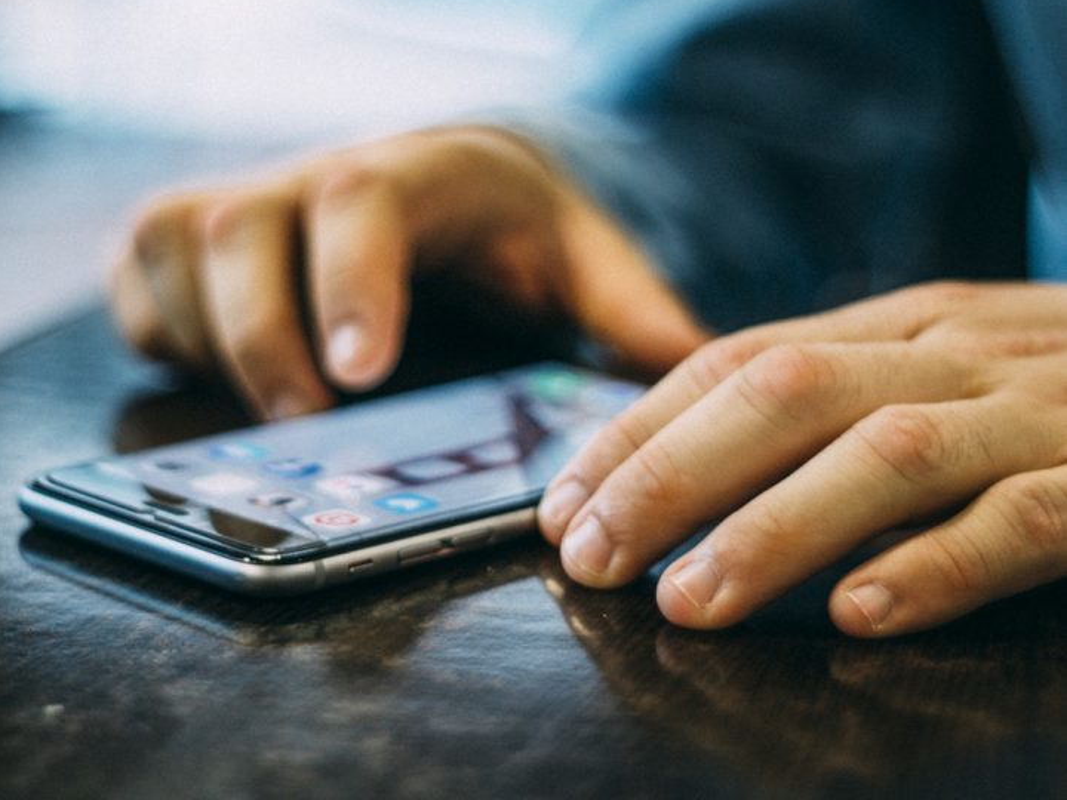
**What's the distance to the smartphone from the camera position, in centimeters? Roughly is fine. Just the number.**
46

